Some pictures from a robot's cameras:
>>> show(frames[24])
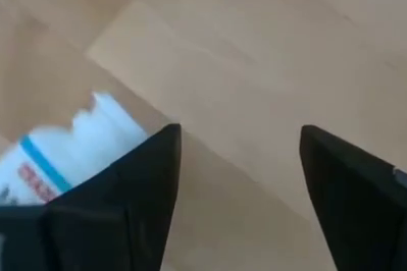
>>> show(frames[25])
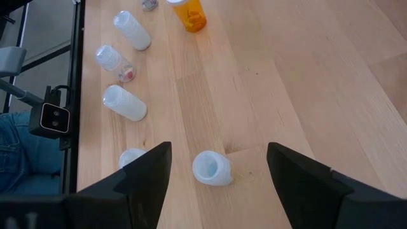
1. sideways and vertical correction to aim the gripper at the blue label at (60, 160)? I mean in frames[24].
Move 2.9 in to the left and 0.8 in down to align with the blue label at (60, 160).
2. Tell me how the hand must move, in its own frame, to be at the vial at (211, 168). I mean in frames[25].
Estimate: 0.1 in to the left, 2.5 in down and 2.9 in forward.
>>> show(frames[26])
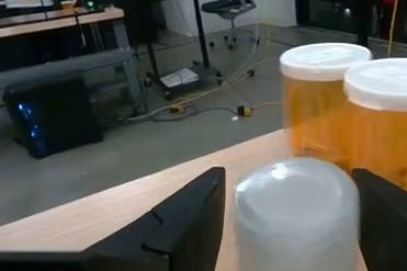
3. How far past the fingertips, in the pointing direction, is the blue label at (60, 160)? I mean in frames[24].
0.9 in more.
